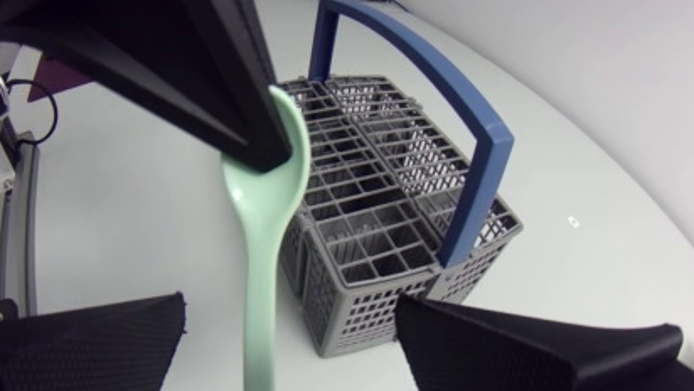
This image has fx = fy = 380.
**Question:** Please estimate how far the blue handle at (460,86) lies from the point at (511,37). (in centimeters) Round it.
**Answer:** About 69 centimeters apart.

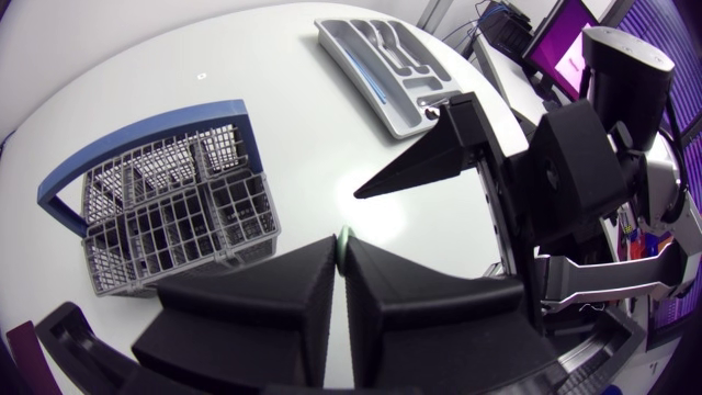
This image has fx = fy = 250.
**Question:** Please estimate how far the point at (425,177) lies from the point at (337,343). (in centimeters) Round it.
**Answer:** About 26 centimeters apart.

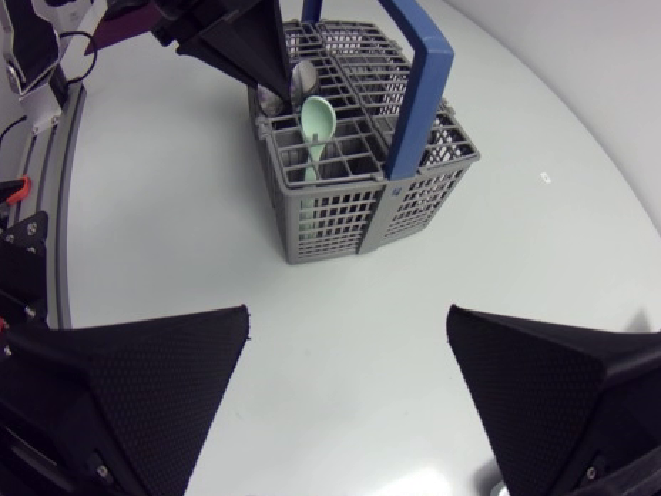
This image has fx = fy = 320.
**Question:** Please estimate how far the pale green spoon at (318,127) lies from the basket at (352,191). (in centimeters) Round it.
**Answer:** About 5 centimeters apart.

